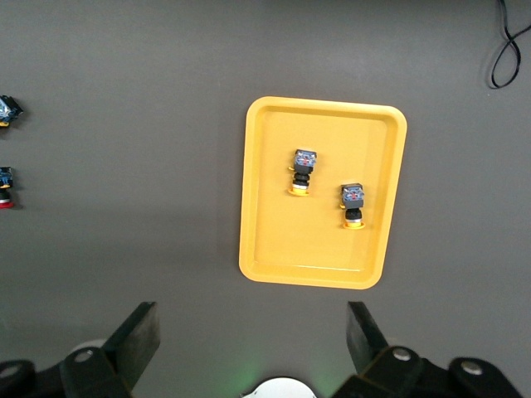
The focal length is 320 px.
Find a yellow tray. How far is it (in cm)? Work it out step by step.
Location: (295, 242)
Opposite edges: (313, 285), (328, 101)
Apparent span = sqrt((328 - 313)**2 + (285 - 101)**2) = 185 px
Physical span ~ 33.3 cm
Distance = focal length * physical span / apparent span = 320 * 33.3 / 185 = 57.6 cm
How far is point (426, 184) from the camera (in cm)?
57.8
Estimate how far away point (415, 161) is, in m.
0.57
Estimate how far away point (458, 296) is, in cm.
63.2
